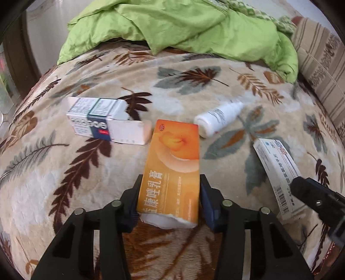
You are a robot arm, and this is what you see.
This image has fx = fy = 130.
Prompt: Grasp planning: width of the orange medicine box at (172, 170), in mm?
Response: 45 mm

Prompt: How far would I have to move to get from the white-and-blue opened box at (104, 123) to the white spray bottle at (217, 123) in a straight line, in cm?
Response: 13 cm

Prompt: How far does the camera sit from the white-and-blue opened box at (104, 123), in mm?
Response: 130 mm

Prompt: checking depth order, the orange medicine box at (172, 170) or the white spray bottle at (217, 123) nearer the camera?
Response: the orange medicine box

